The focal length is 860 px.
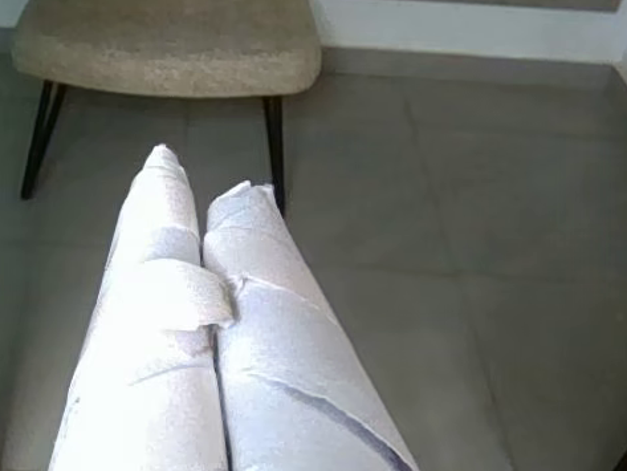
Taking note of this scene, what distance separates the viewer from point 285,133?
232.2 cm

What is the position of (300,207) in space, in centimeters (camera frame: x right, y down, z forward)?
(-4.0, -6.2, 207.9)

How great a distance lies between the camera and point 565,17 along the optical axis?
8.650 ft

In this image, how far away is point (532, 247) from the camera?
83.37 inches

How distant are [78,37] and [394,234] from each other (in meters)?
0.838

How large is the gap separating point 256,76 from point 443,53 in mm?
990

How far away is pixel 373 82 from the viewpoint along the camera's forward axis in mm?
2531

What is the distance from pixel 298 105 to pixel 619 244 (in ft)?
2.782

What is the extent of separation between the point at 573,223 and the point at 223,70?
3.055 feet

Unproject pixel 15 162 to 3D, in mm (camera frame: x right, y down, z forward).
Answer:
(-736, -182, 2067)

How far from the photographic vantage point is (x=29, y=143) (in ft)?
7.007

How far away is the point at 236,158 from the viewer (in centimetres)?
221.6

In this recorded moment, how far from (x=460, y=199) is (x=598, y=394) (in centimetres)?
59.1

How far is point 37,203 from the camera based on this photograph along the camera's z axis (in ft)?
6.467

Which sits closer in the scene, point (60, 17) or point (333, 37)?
point (60, 17)

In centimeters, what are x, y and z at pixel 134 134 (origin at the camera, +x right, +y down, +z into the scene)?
(-46.3, -25.9, 221.2)

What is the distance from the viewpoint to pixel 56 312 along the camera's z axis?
173.3 centimetres

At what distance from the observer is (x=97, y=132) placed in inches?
86.72

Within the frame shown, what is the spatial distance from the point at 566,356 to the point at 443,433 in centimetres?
35.2

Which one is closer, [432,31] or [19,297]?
[19,297]
